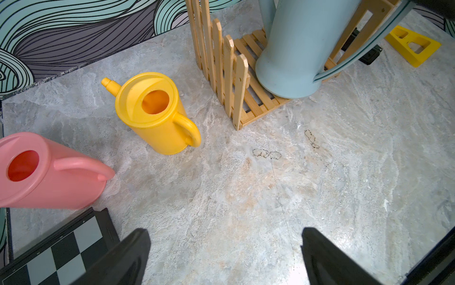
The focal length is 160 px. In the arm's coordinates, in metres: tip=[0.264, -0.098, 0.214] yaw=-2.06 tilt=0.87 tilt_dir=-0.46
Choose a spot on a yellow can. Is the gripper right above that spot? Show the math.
Yellow can: at (157, 133)
Where the gripper would land: (228, 222)
Offset right in the picture ≈ -0.107 m
Offset up in the picture ≈ 0.120 m
Picture right, in the arm's axes = (cos(yaw), sin(yaw)) = (cos(-2.06), sin(-2.06)) = (-0.470, -0.883)
Picture up, in the arm's axes = (-sin(yaw), cos(yaw)) = (0.883, -0.470)
Move = offset right × picture right + offset up × picture up = -0.107 × (-0.470, -0.883) + 0.120 × (0.883, -0.470) = (0.156, 0.038) m
Goal = tip + move = (0.264, -0.098) + (0.156, 0.038) = (0.420, -0.060) m
Length of the move = √(0.156² + 0.038²) = 0.161 m
Lined up (within 0.02 m)? 0.161 ≥ 0.02, so no
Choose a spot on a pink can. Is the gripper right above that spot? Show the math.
Pink can: at (49, 177)
Where the gripper would land: (228, 222)
Offset right in the picture ≈ -0.238 m
Offset up in the picture ≈ 0.055 m
Picture right, in the arm's axes = (cos(yaw), sin(yaw)) = (cos(-2.06), sin(-2.06)) = (-0.470, -0.883)
Picture up, in the arm's axes = (-sin(yaw), cos(yaw)) = (0.883, -0.470)
Move = offset right × picture right + offset up × picture up = -0.238 × (-0.470, -0.883) + 0.055 × (0.883, -0.470) = (0.160, 0.184) m
Goal = tip + move = (0.264, -0.098) + (0.160, 0.184) = (0.424, 0.086) m
Length of the move = √(0.160² + 0.184²) = 0.244 m
Lined up (within 0.02 m)? 0.244 ≥ 0.02, so no
